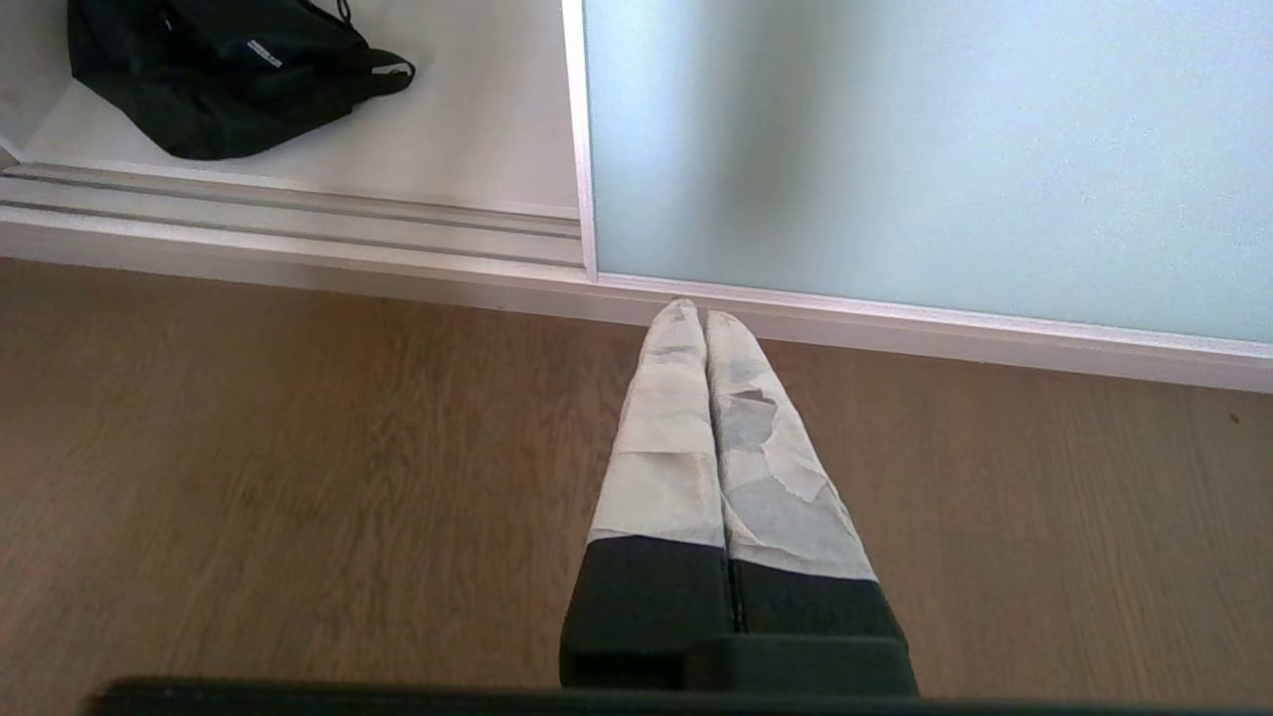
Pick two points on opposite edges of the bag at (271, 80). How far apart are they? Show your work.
Physical size: about 40.3 cm
Edge pixels: (77, 80), (412, 80)
Apparent size = 412 - 77 = 335 px
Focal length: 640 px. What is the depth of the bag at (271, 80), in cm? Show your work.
Distance = focal length * physical size / apparent size = 640 * 40.3 / 335 = 77.0 cm
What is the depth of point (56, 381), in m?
0.752
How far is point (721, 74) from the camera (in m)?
0.476
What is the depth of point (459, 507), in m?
0.708
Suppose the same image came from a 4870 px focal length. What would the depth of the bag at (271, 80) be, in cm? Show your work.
Distance = focal length * physical size / apparent size = 4870 * 40.3 / 335 = 585.9 cm
